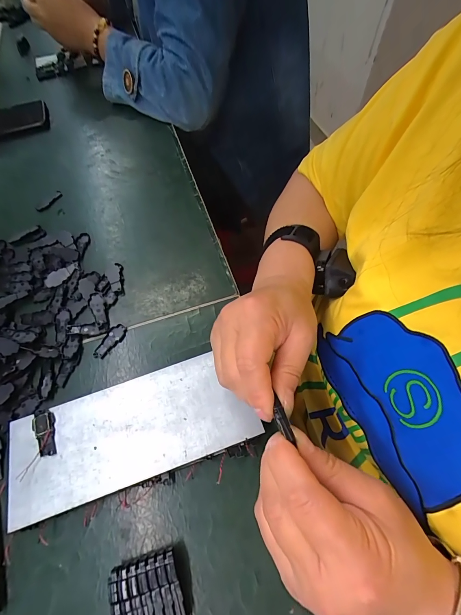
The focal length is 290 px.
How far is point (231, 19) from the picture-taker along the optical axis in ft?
1.347

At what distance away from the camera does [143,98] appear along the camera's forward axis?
46.2 centimetres

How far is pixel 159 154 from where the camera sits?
432mm

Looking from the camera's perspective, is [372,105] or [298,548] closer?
[298,548]

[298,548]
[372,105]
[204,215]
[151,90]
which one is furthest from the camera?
[151,90]

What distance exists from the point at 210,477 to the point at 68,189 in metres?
0.405

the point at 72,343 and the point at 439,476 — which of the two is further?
the point at 72,343

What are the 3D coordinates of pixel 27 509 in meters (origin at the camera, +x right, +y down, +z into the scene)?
(-0.149, 0.148, 0.215)

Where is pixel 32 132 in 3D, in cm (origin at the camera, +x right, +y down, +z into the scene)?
(-32.7, -28.8, 48.2)

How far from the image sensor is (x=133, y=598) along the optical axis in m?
0.189

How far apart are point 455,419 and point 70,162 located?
54.4cm

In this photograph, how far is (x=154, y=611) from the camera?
0.188 metres

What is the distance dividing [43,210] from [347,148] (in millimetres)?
380

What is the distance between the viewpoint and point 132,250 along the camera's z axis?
351mm

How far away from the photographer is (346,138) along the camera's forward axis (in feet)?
0.911

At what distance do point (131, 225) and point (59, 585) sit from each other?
33.8 centimetres

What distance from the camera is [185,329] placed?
295 millimetres

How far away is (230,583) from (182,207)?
0.366 m

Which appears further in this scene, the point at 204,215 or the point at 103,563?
the point at 204,215

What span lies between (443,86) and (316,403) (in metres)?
0.262

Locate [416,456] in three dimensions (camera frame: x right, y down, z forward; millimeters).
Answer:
(122, 97, 191)

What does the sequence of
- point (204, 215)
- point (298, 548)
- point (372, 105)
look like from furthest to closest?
point (204, 215), point (372, 105), point (298, 548)

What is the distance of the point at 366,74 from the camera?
1.233 meters
